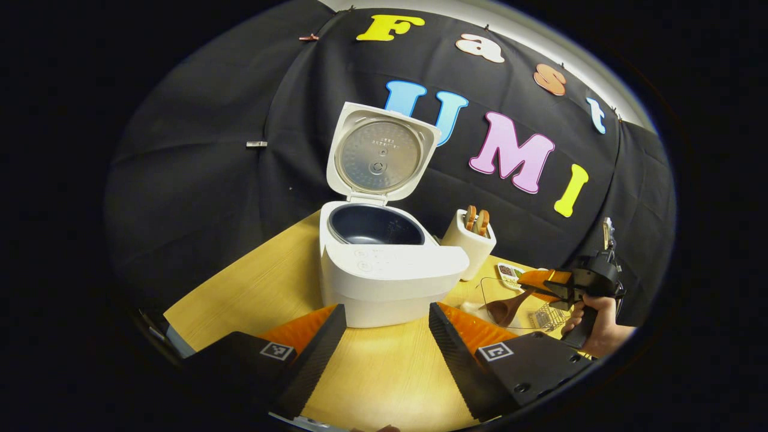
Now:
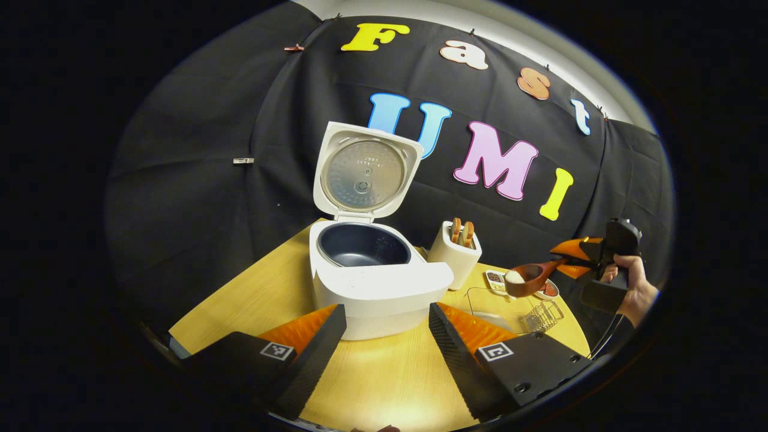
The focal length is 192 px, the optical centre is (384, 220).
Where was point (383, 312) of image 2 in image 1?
[393, 295]
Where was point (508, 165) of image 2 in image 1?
[524, 157]
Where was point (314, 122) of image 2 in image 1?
[329, 108]
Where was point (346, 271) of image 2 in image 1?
[357, 248]
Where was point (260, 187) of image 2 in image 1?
[272, 170]
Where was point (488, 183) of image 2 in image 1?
[504, 174]
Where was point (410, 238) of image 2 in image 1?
[423, 223]
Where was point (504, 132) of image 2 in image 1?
[521, 124]
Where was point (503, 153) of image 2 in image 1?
[519, 145]
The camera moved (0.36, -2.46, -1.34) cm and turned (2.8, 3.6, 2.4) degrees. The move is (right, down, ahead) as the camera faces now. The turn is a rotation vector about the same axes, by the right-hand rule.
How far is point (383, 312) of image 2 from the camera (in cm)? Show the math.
Same point in image 1: (393, 295)
Lens distortion: too large to triangulate
Depth by eye: about 24.5 cm
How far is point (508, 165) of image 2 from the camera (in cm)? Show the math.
Same point in image 1: (524, 157)
Lens distortion: too large to triangulate
Depth by eye: about 65.6 cm
